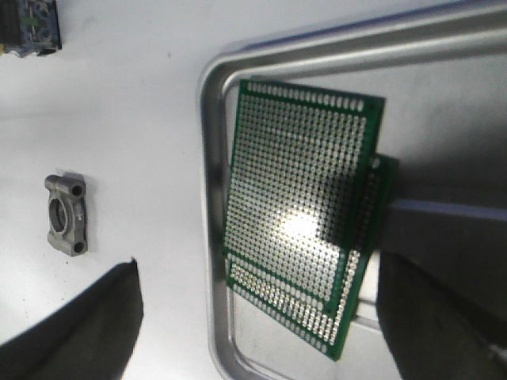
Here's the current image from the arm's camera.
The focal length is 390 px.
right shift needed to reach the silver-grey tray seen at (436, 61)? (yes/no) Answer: yes
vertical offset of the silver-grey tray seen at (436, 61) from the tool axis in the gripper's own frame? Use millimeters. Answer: up by 63 mm
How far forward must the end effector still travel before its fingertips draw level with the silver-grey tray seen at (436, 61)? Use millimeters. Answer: 22 mm
